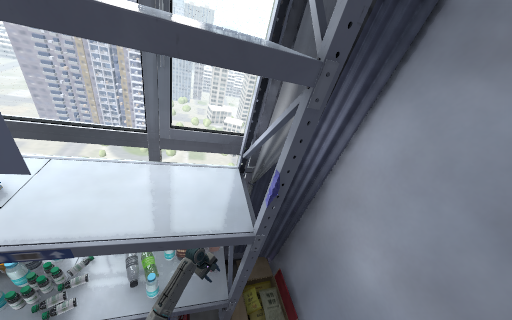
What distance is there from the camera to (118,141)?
1.059 meters

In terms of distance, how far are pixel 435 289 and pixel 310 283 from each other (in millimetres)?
680

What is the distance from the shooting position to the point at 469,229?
0.511m

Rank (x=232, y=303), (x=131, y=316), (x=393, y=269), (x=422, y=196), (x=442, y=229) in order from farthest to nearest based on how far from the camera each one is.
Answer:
(x=232, y=303) → (x=131, y=316) → (x=393, y=269) → (x=422, y=196) → (x=442, y=229)

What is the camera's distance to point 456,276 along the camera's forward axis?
529 mm

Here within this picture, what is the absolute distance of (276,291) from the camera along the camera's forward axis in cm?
140.7

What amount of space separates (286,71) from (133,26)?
26.3cm

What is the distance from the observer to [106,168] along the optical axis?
798 mm

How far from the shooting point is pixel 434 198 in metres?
0.587

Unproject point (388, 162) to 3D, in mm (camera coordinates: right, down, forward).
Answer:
(495, 9, 731)

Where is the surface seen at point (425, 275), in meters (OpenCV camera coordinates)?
(0.517, 0.352, 0.596)

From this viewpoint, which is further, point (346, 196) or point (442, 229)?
point (346, 196)

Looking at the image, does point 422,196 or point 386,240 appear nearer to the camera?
point 422,196

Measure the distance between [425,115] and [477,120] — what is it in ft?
0.415

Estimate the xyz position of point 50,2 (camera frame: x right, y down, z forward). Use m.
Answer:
(-0.276, -0.212, 0.263)

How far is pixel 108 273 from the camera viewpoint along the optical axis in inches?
39.31

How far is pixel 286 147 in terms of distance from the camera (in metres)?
0.520

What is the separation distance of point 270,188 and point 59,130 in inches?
43.29

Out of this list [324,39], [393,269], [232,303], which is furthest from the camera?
[232,303]

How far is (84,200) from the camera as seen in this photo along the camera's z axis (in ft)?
2.163

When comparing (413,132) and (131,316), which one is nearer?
(413,132)

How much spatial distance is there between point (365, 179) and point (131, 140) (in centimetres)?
118.3

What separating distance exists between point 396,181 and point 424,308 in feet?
1.273
